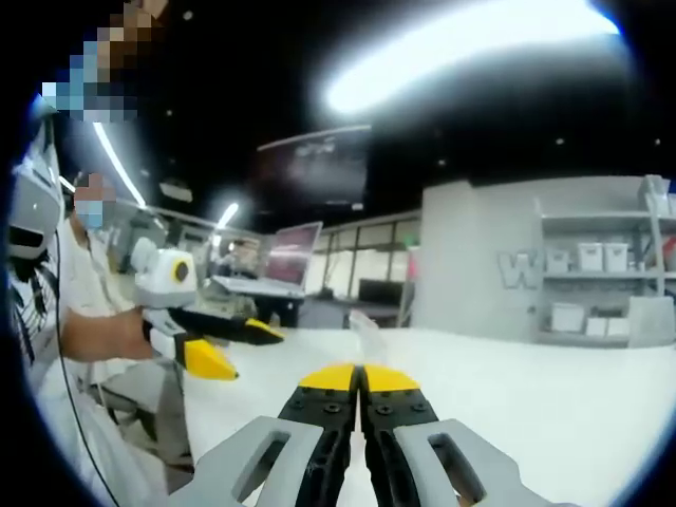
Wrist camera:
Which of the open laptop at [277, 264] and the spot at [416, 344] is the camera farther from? The open laptop at [277, 264].
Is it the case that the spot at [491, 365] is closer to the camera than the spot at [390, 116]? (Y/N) Y.
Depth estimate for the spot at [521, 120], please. 4.9 ft.
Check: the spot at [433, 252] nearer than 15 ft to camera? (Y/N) Y.
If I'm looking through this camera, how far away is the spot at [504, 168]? 7.5 ft.
